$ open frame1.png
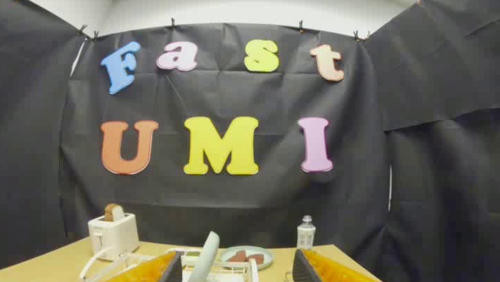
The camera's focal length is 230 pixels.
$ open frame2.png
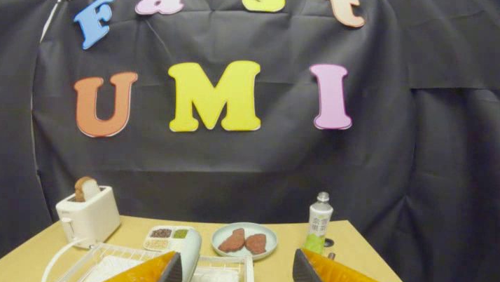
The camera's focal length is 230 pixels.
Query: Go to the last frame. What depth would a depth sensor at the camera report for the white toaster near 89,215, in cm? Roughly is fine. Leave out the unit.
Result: 46
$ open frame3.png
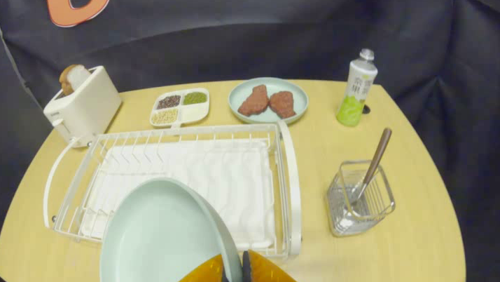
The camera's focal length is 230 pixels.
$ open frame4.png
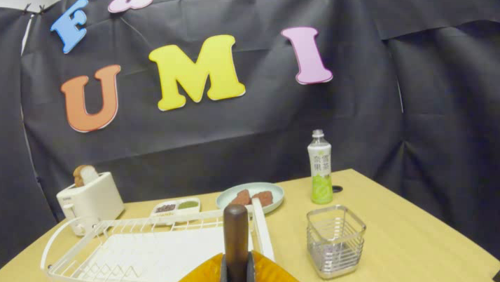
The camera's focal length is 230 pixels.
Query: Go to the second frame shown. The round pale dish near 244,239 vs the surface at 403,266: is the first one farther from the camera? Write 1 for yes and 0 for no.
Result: 0
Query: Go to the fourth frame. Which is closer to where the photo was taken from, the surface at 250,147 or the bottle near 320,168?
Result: bottle near 320,168
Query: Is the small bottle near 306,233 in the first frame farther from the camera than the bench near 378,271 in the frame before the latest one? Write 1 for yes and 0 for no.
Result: 1
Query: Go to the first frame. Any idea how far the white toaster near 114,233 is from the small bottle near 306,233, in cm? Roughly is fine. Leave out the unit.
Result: 62
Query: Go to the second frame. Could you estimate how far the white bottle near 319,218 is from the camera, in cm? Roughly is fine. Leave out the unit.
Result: 51
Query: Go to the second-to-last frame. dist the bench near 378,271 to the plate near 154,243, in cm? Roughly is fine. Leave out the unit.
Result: 33
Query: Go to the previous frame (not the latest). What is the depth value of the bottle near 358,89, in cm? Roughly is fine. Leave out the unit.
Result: 44
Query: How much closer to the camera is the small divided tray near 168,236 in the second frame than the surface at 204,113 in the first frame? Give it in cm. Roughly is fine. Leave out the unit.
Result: 46
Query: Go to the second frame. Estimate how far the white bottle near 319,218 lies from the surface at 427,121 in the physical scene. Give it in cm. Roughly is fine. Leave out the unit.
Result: 72
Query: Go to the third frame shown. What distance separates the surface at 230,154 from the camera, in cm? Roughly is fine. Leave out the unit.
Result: 44
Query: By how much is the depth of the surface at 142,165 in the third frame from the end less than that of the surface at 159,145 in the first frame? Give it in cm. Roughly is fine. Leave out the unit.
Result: 19
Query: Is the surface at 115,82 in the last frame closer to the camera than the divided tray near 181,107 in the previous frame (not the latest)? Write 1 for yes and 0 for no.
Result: 0
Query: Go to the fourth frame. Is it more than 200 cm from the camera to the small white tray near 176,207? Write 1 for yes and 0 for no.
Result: 0
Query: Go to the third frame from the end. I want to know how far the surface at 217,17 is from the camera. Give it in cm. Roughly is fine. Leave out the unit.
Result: 78
